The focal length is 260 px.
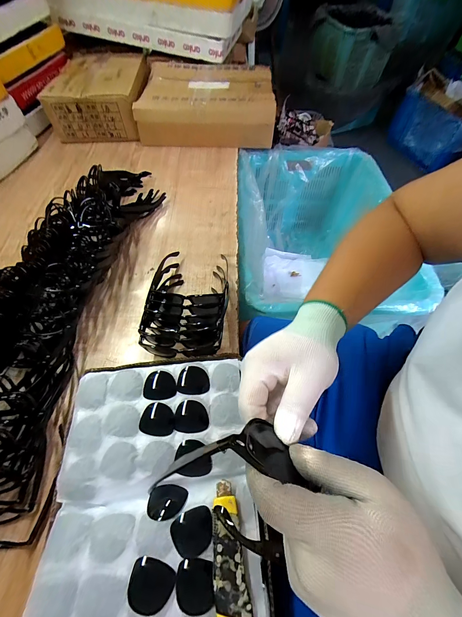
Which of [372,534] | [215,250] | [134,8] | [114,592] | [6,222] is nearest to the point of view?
[372,534]

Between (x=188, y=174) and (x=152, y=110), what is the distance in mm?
213

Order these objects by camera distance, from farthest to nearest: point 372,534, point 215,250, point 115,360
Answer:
point 215,250 → point 115,360 → point 372,534

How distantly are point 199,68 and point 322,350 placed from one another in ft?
3.721

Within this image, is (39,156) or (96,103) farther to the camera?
(39,156)

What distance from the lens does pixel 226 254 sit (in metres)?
0.638

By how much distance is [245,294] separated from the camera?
2.016 feet

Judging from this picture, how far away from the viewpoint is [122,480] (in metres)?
0.361

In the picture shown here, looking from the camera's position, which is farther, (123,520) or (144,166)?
(144,166)

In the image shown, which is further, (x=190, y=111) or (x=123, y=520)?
(x=190, y=111)

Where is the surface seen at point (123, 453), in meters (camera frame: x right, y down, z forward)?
(-0.155, 0.209, 0.374)

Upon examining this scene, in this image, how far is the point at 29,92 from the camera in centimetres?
85.3

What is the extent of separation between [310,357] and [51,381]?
469 millimetres

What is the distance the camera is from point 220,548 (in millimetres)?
308

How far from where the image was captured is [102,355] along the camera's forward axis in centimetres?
50.3

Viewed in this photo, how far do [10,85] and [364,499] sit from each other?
1.252m

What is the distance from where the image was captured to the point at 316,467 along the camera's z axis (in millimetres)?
181

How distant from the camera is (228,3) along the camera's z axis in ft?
2.421

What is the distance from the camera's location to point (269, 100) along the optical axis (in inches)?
31.39

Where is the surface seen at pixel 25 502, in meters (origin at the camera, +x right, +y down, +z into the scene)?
(-0.300, 0.282, 0.378)

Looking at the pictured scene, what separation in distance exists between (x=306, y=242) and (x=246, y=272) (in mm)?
696

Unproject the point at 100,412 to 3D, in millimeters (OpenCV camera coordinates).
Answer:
(-203, 161, 403)

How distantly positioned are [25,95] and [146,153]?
0.436 meters
